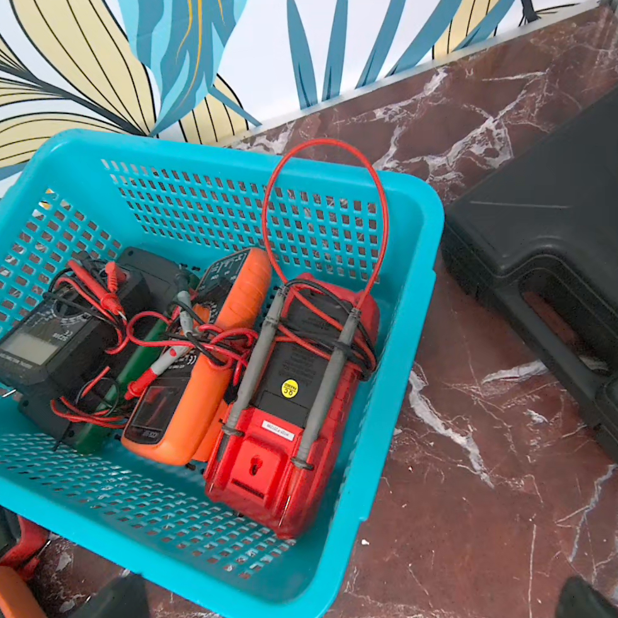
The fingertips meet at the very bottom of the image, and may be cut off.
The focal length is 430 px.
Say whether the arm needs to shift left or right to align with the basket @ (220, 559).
Left.
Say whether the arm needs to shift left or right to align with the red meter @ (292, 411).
Left.
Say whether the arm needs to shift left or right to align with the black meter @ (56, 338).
Left.
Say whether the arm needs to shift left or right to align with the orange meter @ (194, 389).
Left.
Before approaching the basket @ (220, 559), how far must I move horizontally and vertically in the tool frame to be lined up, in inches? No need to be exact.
3 in to the left and 5 in down.
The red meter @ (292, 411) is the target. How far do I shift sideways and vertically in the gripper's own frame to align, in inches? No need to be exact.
2 in to the left and 3 in down.
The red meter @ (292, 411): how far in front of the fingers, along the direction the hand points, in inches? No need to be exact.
Around 8 in.
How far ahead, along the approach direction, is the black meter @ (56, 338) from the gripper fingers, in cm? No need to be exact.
Around 23 cm.
